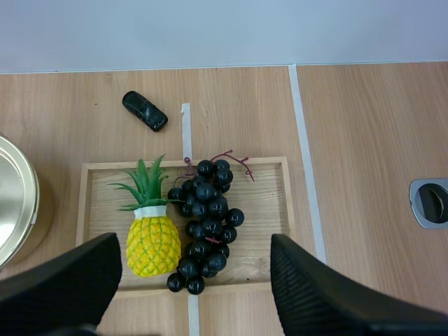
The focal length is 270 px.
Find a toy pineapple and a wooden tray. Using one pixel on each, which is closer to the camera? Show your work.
Toy pineapple: at (152, 243), depth: about 27.9 cm
Wooden tray: at (264, 199), depth: about 35.3 cm
Compare the depths: 27.9 < 35.3
Closer: toy pineapple
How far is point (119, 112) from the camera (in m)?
0.39
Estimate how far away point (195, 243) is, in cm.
29.2
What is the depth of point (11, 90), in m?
0.39
